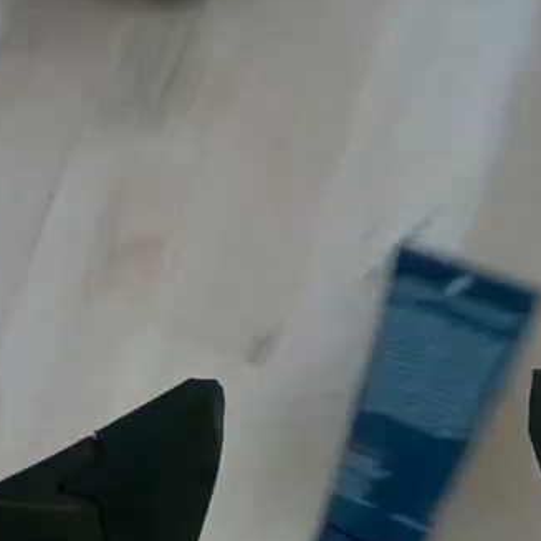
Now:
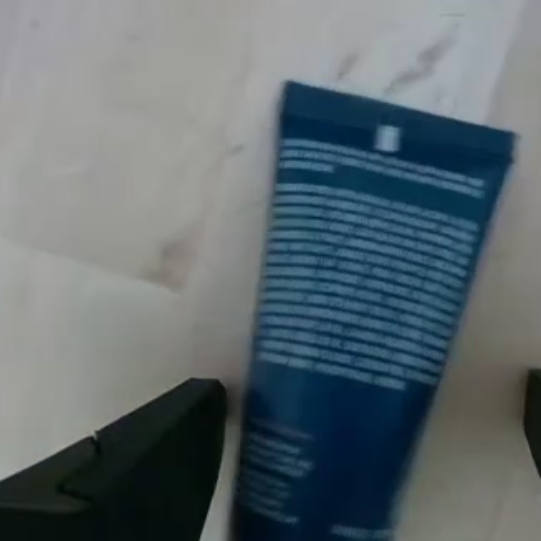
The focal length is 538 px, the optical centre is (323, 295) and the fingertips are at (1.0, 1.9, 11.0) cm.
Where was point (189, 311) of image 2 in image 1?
[271, 382]
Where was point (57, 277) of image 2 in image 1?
[188, 357]
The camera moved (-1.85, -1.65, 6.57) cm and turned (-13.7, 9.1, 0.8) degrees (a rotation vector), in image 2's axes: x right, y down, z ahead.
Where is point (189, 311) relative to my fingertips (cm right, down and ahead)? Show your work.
In image 1: (271, 382)
Lens distortion: small
Without the rotation = (271, 382) rotated by (13.7, -9.1, -0.8) degrees = (184, 254)
Disparity in y = 254 - 311 = -57 px
Pixels from centre = 254 - 295 = -41 px
Depth = (focal length * move down - pixels from centre * move ahead) / disparity = (538 * (-1.65) - (-41) * 6.57) / (-57) = (-887.7 - (-269.37)) / (-57) = -618.33 / (-57) = 10.8 cm
Right of the camera = (x - centre x) * depth / focal length = (189 - 323) * 10.8 / 538 = -2.7 cm
Down from the camera = (y - centre y) * depth / focal length = (311 - 295) * 10.8 / 538 = 0.3 cm
Offset = (right, down, depth) - fingertips = (-2.7, 0.3, 10.8) - (1.0, 1.9, 11.0) = (-3.7, -1.6, -0.2) cm
Between the fingers? maybe
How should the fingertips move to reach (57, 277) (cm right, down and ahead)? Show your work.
In image 1: (188, 357)
Lens distortion: small
Without the rotation = (188, 357) rotated by (13.7, -9.1, -0.8) degrees = (92, 230)
Disparity in y = 230 - 277 = -47 px
Pixels from centre = 230 - 295 = -65 px
Depth = (focal length * move down - pixels from centre * move ahead) / disparity = (538 * (-1.65) - (-65) * 6.57) / (-47) = (-887.7 - (-427.05)) / (-47) = -460.65 / (-47) = 9.8 cm
Right of the camera = (x - centre x) * depth / focal length = (57 - 323) * 9.8 / 538 = -4.8 cm
Down from the camera = (y - centre y) * depth / focal length = (277 - 295) * 9.8 / 538 = -0.3 cm
Offset = (right, down, depth) - fingertips = (-4.8, -0.3, 9.8) - (1.0, 1.9, 11.0) = (-5.8, -2.2, -1.2) cm
Between the fingers? no
